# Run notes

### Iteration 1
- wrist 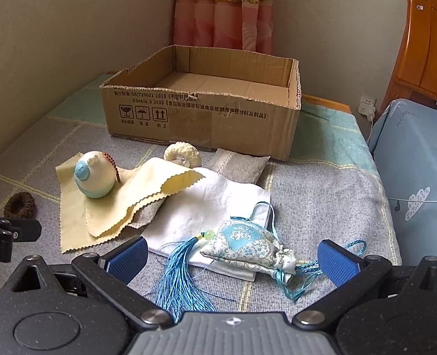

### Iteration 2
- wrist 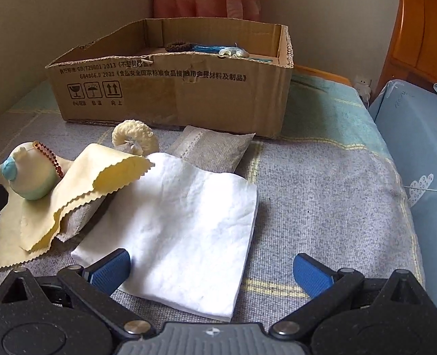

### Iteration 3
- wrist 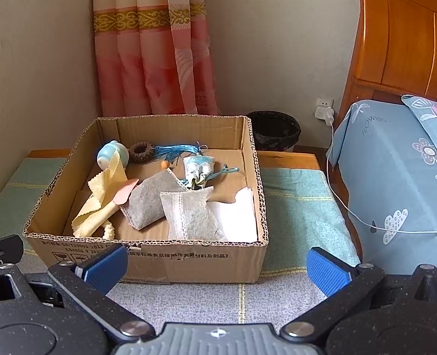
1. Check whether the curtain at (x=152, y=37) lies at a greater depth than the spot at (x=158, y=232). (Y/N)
Y
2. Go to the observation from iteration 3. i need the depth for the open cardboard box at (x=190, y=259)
Somewhere near 9.9 inches.
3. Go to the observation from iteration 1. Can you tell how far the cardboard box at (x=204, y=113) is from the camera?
Its depth is about 11.8 inches.
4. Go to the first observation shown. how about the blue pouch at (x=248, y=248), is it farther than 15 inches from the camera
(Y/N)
N
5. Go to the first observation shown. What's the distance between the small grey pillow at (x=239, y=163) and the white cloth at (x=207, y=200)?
I get 2.7 inches.
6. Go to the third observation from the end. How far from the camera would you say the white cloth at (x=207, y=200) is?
It's roughly 9.8 inches from the lens.
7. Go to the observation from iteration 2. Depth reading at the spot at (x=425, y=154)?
Close to 20.6 inches.
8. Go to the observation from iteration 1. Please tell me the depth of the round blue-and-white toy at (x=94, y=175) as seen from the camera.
Approximately 9.3 inches.
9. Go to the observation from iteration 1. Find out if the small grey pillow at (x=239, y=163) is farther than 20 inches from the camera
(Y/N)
N
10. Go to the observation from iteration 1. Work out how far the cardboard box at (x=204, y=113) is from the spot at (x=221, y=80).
~8.7 inches
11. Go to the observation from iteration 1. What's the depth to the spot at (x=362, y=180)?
The spot at (x=362, y=180) sits about 11.6 inches away.
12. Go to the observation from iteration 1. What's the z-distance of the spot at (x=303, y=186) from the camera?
I'd estimate 11.4 inches.
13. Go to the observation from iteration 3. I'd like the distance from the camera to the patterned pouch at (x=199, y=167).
It's about 15.0 inches away.
